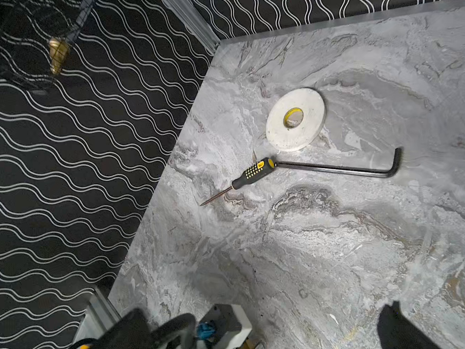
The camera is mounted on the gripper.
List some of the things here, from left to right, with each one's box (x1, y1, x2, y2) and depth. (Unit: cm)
- yellow black screwdriver: [200, 158, 276, 206]; 42.0 cm
- white tape roll: [266, 88, 325, 151]; 44.4 cm

